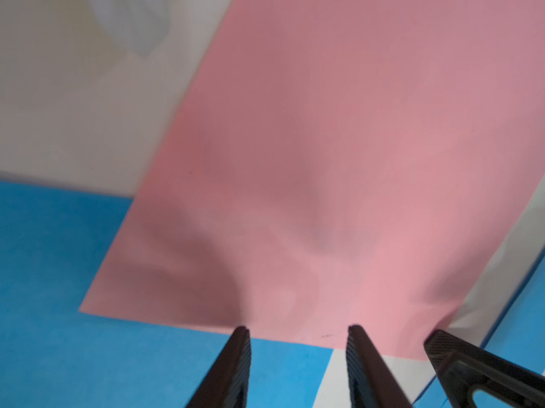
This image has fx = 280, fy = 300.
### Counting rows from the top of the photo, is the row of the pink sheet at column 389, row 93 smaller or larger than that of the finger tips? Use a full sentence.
The row number is smaller for the pink sheet at column 389, row 93.

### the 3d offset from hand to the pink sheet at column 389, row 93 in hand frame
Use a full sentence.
The move is 30 mm to the right, 71 mm up and 38 mm forward.

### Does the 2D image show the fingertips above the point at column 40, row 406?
Yes.

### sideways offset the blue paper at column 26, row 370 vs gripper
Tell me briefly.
76 mm to the left, approximately.

